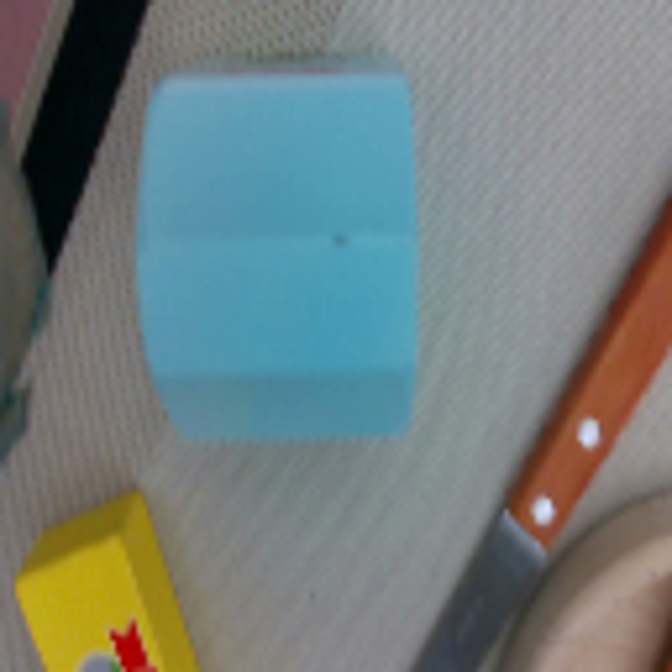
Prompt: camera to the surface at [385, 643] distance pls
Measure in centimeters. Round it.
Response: The depth is 20 cm.

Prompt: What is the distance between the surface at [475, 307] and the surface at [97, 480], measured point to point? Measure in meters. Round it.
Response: Best guess: 0.11 m.

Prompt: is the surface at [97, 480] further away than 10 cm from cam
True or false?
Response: True.

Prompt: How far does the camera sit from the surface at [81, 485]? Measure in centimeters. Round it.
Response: About 18 cm from the camera.

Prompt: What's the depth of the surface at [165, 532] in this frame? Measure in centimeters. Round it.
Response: That's 19 cm.

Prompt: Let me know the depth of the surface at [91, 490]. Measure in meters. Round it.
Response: I'd estimate 0.18 m.

